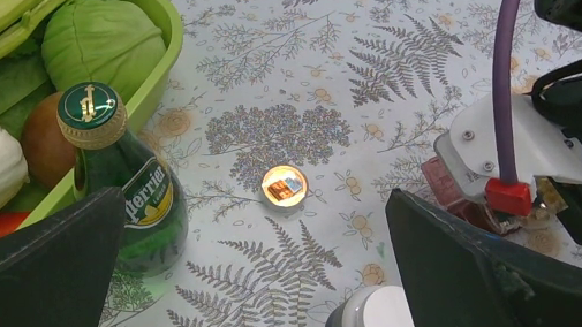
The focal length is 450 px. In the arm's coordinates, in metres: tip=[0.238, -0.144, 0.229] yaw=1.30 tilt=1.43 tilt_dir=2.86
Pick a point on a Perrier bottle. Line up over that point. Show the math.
Perrier bottle: pixel (112, 158)
Where the gripper would land: (229, 322)
Gap right in the picture ≈ -0.064 m
Gap up in the picture ≈ 0.043 m
Picture right, in the arm's axes = (cos(yaw), sin(yaw)) = (cos(1.30), sin(1.30)) = (0.267, 0.964)
Picture up, in the arm's axes = (-sin(yaw), cos(yaw)) = (-0.964, 0.267)
Move = gap right · picture right + gap up · picture up = -0.064 · (0.267, 0.964) + 0.043 · (-0.964, 0.267) = (-0.059, -0.050) m
New position = tip + move = (0.238, -0.144) + (-0.059, -0.050) = (0.179, -0.194) m
Distance to move = √((-0.059)² + (-0.050)²) = 0.077 m
Lined up before moving (within 0.02 m)? 0.077 ≥ 0.02, so no
